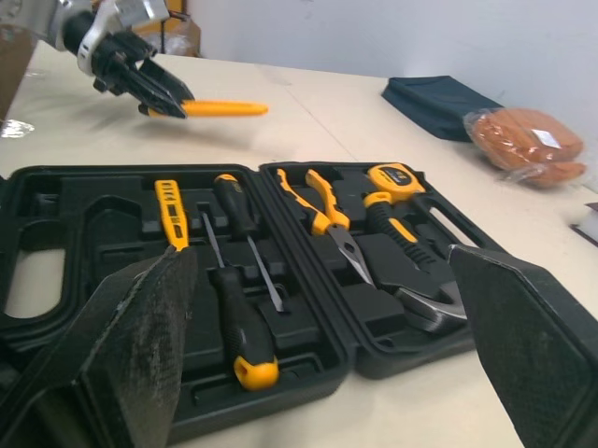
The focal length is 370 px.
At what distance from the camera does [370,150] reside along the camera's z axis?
524 millimetres

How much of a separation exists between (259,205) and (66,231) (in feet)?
0.464

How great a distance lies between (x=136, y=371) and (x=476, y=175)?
0.558 meters

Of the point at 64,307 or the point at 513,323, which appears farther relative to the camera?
the point at 64,307

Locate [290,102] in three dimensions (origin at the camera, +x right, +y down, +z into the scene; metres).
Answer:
(-0.019, -0.204, 0.618)

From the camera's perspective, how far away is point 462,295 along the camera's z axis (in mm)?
93

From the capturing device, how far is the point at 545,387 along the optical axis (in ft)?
0.206

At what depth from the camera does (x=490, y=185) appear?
0.512m

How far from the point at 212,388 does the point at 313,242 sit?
5.13 inches

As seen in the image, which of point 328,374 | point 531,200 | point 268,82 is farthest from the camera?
point 268,82

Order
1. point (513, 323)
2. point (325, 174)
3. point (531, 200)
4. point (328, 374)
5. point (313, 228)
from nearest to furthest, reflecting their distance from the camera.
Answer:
point (513, 323) → point (328, 374) → point (313, 228) → point (325, 174) → point (531, 200)

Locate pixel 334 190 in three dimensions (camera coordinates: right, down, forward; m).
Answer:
(0.031, -0.031, 0.353)

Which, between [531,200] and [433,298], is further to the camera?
[531,200]

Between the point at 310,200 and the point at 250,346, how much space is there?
0.556 ft

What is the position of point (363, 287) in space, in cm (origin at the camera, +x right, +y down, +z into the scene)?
(4.3, 4.4, 25.4)

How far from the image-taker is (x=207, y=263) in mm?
251

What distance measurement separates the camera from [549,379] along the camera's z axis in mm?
62

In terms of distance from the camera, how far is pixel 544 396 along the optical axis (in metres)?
0.063

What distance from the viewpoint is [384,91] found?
0.755 meters

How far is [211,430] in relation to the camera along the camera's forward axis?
17.6cm

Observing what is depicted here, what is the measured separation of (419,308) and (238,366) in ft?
0.420

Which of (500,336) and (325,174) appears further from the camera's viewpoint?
(325,174)

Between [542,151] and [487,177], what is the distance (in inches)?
3.07
